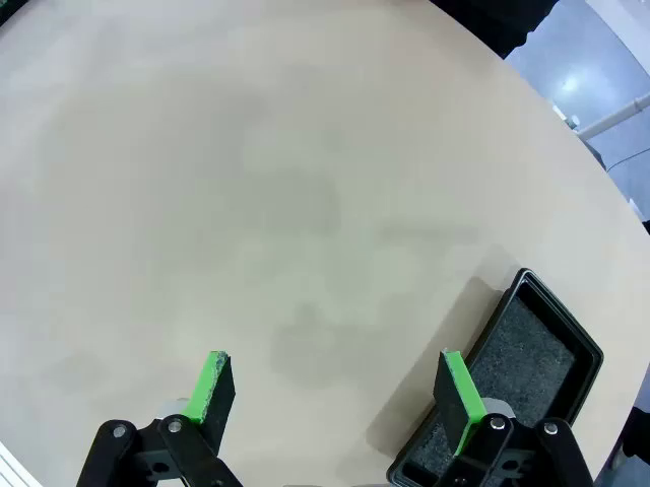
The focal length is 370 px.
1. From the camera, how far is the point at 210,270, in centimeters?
About 24.1 centimeters.
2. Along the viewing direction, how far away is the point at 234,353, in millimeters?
About 235 millimeters.
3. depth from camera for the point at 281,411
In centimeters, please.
About 23.4 centimeters.
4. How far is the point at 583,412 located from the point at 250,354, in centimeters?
About 32.5 centimeters.
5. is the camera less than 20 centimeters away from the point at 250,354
Nope.
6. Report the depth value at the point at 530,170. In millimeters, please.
About 301 millimeters.
